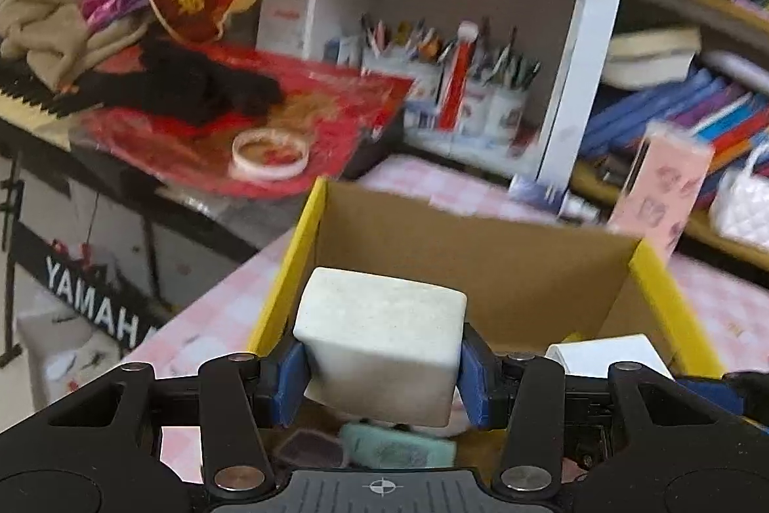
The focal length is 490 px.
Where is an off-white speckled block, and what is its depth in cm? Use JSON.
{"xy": [380, 341], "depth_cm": 12.3}
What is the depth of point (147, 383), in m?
0.08
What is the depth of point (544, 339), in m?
0.36
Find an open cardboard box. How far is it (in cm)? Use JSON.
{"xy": [476, 263], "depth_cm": 33.4}
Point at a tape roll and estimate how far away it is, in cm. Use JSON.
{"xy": [270, 154], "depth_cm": 51.1}
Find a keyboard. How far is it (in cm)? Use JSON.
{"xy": [10, 92], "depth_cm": 64.1}
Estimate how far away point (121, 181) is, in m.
0.43
